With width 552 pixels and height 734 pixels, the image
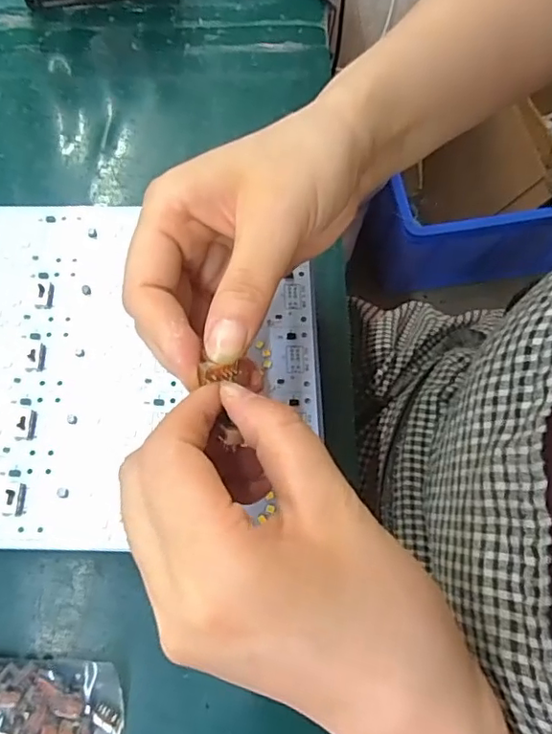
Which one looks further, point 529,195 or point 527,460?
point 529,195

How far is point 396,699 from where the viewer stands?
0.153m

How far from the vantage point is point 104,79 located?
0.415m

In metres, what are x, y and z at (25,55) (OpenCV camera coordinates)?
(-0.199, -0.247, 0.416)

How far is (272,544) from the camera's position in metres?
0.146

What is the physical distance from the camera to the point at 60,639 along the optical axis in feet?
0.952

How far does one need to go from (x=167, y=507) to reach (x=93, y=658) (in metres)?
0.195

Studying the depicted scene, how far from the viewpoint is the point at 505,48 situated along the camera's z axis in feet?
0.869

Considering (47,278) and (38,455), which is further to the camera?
(47,278)

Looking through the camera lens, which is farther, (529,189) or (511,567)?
(529,189)

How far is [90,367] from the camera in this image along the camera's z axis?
255mm

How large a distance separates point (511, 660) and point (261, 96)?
0.383 metres

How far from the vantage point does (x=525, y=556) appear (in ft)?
0.627

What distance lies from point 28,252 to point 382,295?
0.902 m

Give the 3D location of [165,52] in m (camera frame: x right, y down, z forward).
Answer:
(-0.089, -0.248, 0.427)

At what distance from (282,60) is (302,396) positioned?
30.2 cm

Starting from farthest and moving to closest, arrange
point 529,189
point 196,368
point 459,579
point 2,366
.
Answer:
1. point 529,189
2. point 2,366
3. point 459,579
4. point 196,368

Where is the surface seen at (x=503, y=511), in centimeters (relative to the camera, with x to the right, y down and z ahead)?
(7.5, 4.8, 20.5)

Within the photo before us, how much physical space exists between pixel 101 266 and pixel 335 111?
13.2cm

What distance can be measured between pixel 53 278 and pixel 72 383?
5.6cm

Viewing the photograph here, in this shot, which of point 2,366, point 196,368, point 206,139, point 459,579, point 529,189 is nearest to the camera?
point 196,368

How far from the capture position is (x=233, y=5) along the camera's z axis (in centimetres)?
44.5

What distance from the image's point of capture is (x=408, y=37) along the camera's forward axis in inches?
9.78
